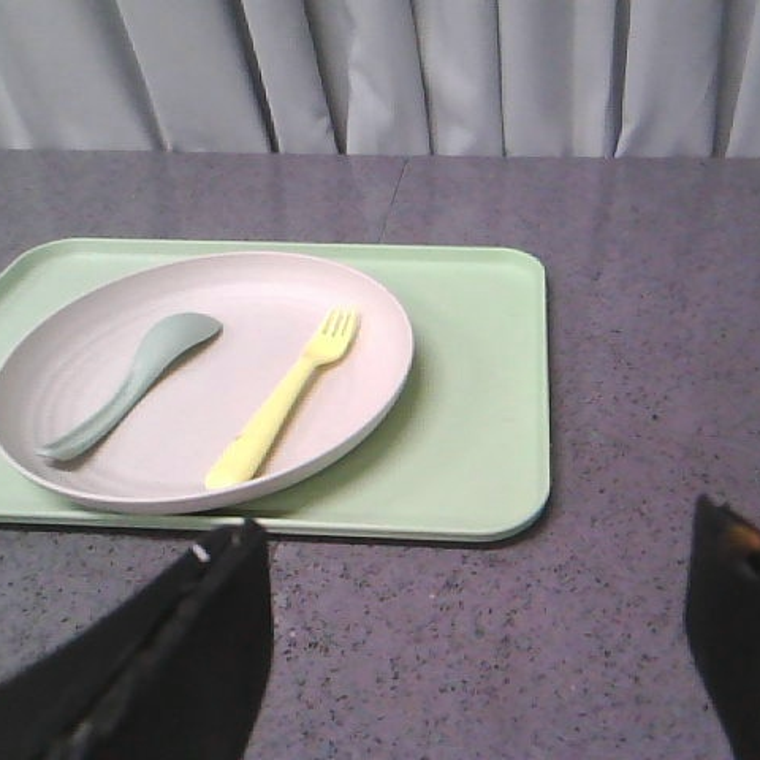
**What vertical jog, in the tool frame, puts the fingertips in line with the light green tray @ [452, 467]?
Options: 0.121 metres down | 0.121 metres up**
0.121 metres down

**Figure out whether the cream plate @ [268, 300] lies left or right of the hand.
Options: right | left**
left

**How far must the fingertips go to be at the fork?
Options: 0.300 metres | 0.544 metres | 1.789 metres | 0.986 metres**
0.300 metres

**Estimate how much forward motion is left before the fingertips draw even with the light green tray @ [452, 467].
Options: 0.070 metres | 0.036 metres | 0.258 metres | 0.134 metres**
0.258 metres

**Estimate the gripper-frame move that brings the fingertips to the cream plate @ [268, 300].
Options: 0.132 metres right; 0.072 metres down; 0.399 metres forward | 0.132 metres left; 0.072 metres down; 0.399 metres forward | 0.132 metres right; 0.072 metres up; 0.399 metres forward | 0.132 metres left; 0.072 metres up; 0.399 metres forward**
0.132 metres left; 0.072 metres down; 0.399 metres forward

